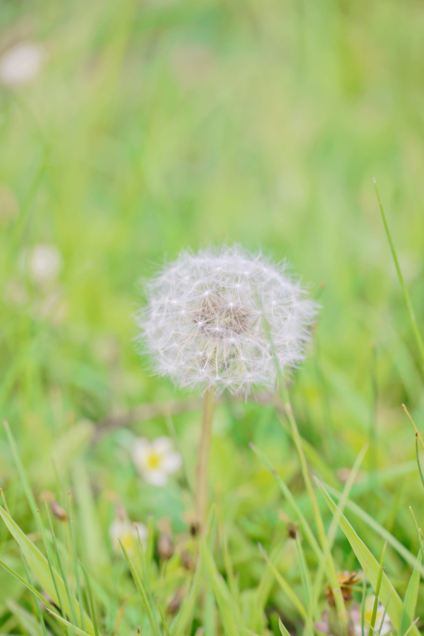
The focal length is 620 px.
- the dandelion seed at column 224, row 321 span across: 4.5 centimetres
